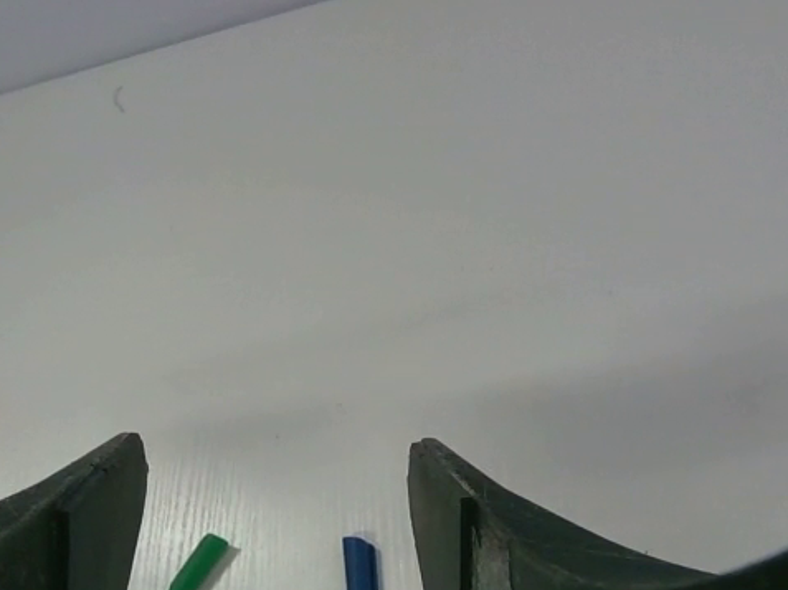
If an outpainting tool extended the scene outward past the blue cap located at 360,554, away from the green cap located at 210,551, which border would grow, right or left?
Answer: Right
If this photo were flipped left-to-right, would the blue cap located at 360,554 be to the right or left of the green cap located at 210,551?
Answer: Left
